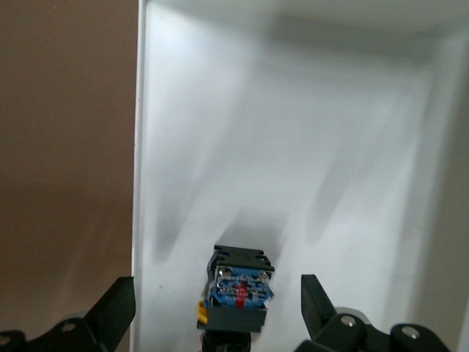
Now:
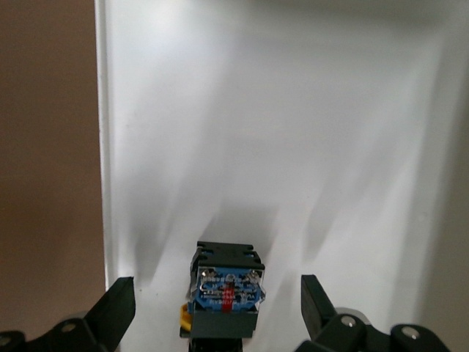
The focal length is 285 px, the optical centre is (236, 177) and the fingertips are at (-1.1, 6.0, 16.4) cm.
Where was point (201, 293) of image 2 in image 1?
[218, 290]
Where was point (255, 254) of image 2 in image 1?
[265, 258]
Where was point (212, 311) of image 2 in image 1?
[226, 306]
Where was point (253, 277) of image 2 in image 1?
[264, 278]
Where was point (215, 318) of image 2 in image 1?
[229, 313]
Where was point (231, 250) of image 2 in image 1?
[245, 254]
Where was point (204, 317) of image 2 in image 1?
[220, 312]
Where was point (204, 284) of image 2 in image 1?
[221, 282]
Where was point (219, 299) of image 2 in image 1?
[233, 296]
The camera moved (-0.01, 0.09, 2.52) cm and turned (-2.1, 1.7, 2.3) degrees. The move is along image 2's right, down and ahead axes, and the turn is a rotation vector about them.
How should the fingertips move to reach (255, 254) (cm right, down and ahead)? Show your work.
Same point in image 1: (265, 258)
Lens distortion: small
Corrected for the turn = (265, 258) rotated by (2.1, -1.7, -2.3) degrees = (259, 246)
Shift in y = 246 - 254 = -8 px, too small to triangulate
Depth by eye ≈ 17.0 cm
Right of the camera = (x - centre x) × depth / focal length = (255 - 236) × 17.0 / 285 = 1.1 cm
Down from the camera = (y - centre y) × depth / focal length = (254 - 177) × 17.0 / 285 = 4.6 cm
From the fingertips = (right, down, depth) - fingertips = (1.1, 4.6, 17.0) - (-1.1, 6.0, 16.4) = (2.2, -1.4, 0.6) cm
If I closed now, would that point be between the fingertips? maybe
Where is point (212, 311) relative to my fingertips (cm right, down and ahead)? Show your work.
Same point in image 1: (226, 306)
Lens distortion: small
Corrected for the turn = (226, 306) rotated by (2.1, -1.7, -2.3) degrees = (223, 294)
Shift in y = 294 - 311 = -17 px
Pixels from centre = 294 - 177 = 117 px
Depth = (focal length × move down - pixels from centre × move ahead) / shift = (285 × 0.09 - 117 × 2.52) / (-17) = (25.65 - 294.84) / (-17) = -269.19 / (-17) = 15.8 cm
Right of the camera = (x - centre x) × depth / focal length = (212 - 236) × 15.8 / 285 = -1.3 cm
Down from the camera = (y - centre y) × depth / focal length = (311 - 177) × 15.8 / 285 = 7.4 cm
From the fingertips = (right, down, depth) - fingertips = (-1.3, 7.4, 15.8) - (-1.1, 6.0, 16.4) = (-0.2, 1.4, -0.6) cm
If I closed now, would that point be between the fingertips? maybe
